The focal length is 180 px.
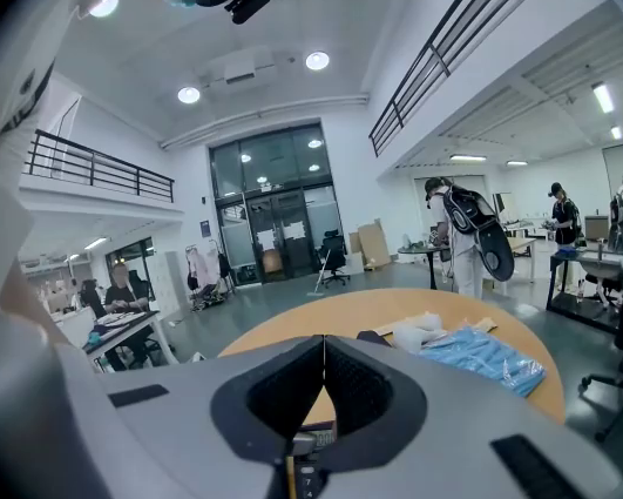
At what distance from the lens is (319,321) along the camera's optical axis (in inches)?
28.01

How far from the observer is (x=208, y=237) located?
14.786ft

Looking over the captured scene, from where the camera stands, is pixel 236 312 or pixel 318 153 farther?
pixel 318 153

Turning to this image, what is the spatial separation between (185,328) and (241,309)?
1.105 metres

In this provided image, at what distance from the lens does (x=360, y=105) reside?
165.33 inches

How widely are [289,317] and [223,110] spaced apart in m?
5.451

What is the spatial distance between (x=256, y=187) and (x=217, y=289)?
9.302 ft

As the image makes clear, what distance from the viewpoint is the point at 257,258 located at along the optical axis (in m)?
4.764

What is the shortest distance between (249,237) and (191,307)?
7.526 ft

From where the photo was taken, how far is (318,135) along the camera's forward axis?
450.8cm

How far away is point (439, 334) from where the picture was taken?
37.9cm

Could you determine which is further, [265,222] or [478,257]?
[265,222]

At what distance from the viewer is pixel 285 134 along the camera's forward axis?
4516 mm

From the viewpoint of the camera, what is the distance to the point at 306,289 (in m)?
3.627

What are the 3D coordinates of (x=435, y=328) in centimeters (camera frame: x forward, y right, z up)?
(39.7, 33.9, -22.2)

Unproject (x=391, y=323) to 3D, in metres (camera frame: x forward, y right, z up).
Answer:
(0.553, 0.274, -0.261)

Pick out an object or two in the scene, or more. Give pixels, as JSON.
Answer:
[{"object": "calculator", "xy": [297, 452]}]

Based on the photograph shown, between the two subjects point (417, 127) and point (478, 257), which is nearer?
point (478, 257)
